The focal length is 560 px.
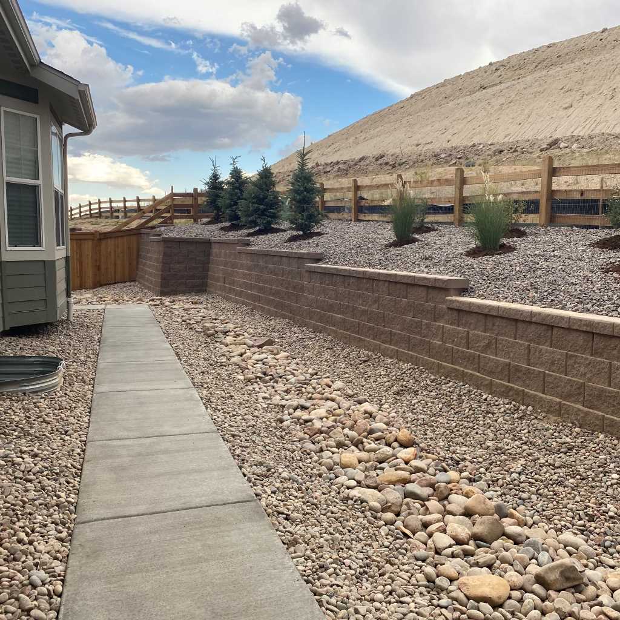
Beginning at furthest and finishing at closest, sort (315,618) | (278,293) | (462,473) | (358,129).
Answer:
(358,129), (278,293), (462,473), (315,618)

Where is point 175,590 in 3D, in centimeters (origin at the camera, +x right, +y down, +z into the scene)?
(-59, 123, 244)

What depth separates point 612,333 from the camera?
4.14 m

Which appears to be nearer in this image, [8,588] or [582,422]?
[8,588]

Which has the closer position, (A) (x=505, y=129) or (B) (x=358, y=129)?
(A) (x=505, y=129)

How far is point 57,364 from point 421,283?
155 inches

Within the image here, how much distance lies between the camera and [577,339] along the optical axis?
443 cm

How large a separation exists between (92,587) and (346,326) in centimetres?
562

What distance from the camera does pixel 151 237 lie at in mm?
14961

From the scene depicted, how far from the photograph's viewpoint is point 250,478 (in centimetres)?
367

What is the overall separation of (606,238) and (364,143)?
41641 mm

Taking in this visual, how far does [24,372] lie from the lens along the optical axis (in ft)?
17.6

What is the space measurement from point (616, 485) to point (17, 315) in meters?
6.75

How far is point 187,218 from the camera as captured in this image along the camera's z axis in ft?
66.5

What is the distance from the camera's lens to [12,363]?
5.47 metres

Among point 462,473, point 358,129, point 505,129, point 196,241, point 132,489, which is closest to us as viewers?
point 132,489

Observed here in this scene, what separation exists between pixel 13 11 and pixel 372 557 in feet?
19.5

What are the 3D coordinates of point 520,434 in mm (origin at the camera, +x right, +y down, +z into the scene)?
(1708, 1010, 4520)

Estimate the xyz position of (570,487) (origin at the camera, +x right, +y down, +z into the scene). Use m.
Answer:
(1.79, 1.21, 3.81)

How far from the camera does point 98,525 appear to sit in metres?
3.00

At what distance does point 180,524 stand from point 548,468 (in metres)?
2.63

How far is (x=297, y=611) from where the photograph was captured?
7.73ft

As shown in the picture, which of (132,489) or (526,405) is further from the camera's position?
(526,405)
